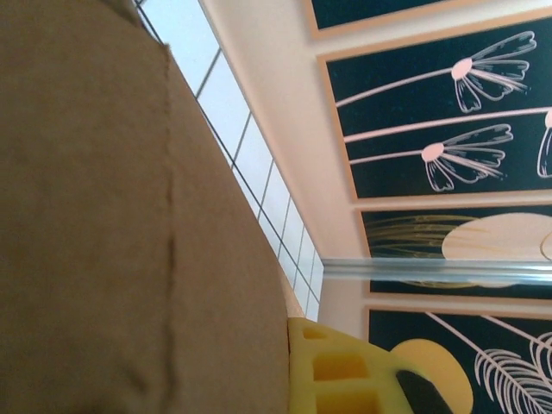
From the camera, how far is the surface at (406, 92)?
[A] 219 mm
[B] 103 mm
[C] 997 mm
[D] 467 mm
[D]
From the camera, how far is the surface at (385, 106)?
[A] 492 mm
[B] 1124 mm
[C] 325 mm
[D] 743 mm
[A]
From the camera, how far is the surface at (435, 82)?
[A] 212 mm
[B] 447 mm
[B]
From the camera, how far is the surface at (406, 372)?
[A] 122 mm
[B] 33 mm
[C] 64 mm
[C]
